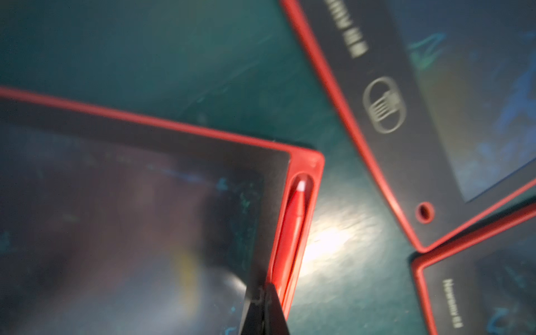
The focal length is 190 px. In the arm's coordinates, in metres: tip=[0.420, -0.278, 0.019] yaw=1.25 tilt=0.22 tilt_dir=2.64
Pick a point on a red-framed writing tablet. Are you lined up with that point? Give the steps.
Red-framed writing tablet: at (131, 220)
Spot straight below the gripper: (264, 286)
Error right in the picture ≈ -0.060 m
Error up in the picture ≈ 0.036 m
Picture right, in the arm's axes = (cos(yaw), sin(yaw)) = (cos(1.25), sin(1.25)) = (0.315, 0.949)
Picture up, in the arm's axes = (-sin(yaw), cos(yaw)) = (-0.949, 0.315)
Move = error right × picture right + error up × picture up = -0.060 × (0.315, 0.949) + 0.036 × (-0.949, 0.315) = (-0.053, -0.046) m
Goal = tip + move = (0.420, -0.278) + (-0.053, -0.046) = (0.367, -0.324) m
Distance to move = √((-0.053)² + (-0.046)²) = 0.070 m
Lined up (within 0.02 m)? 0.070 ≥ 0.02, so no
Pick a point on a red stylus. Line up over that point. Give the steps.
Red stylus: at (292, 225)
Spot straight below the gripper: (264, 286)
Error right in the picture ≈ 0.013 m
Error up in the picture ≈ 0.033 m
Picture right, in the arm's axes = (cos(yaw), sin(yaw)) = (cos(1.25), sin(1.25)) = (0.315, 0.949)
Picture up, in the arm's axes = (-sin(yaw), cos(yaw)) = (-0.949, 0.315)
Move = error right × picture right + error up × picture up = 0.013 × (0.315, 0.949) + 0.033 × (-0.949, 0.315) = (-0.027, 0.023) m
Goal = tip + move = (0.420, -0.278) + (-0.027, 0.023) = (0.393, -0.255) m
Distance to move = √((-0.027)² + 0.023²) = 0.035 m
Lined up already (within 0.02 m)? 0.035 ≥ 0.02, so no
